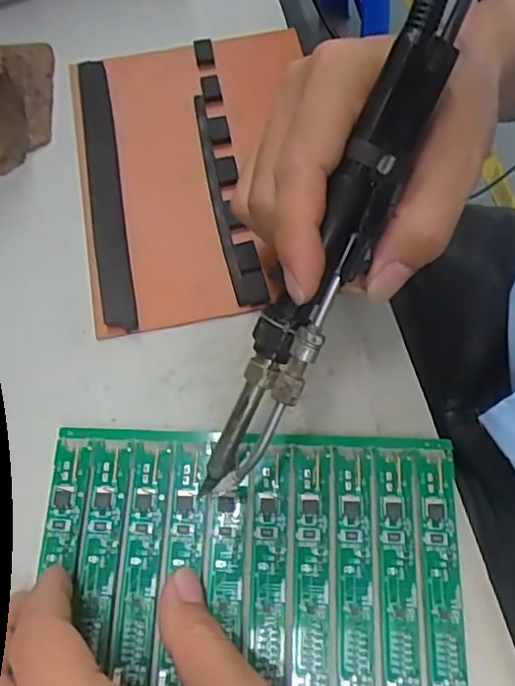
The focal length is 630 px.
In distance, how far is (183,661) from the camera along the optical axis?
0.208 meters

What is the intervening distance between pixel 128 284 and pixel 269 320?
0.304ft

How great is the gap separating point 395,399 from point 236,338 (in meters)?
0.078

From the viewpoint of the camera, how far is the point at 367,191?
222 millimetres

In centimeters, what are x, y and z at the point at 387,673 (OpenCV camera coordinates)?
(4.8, 12.2, 23.1)

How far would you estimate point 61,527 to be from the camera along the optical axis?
0.836ft

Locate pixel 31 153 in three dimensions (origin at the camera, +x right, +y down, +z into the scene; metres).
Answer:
(-0.120, -0.101, 0.335)

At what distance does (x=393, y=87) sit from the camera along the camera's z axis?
21.6 cm

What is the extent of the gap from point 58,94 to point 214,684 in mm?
303

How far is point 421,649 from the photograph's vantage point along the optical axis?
233 mm

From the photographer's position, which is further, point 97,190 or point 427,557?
point 97,190

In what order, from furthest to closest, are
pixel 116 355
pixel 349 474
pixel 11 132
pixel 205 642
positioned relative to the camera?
pixel 11 132 → pixel 116 355 → pixel 349 474 → pixel 205 642

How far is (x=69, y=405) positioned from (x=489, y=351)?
0.326 m

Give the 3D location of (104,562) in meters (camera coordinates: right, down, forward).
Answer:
(-0.061, 0.087, 0.249)

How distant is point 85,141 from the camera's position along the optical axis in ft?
1.067

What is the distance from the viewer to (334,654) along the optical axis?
234 millimetres

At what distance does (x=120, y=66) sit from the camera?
357 millimetres

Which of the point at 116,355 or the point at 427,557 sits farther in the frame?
the point at 116,355

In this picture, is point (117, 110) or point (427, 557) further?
point (117, 110)

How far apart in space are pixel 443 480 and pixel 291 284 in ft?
0.353

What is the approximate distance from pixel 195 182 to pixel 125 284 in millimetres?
67

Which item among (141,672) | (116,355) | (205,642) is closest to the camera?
(205,642)

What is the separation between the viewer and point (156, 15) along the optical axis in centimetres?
40.4
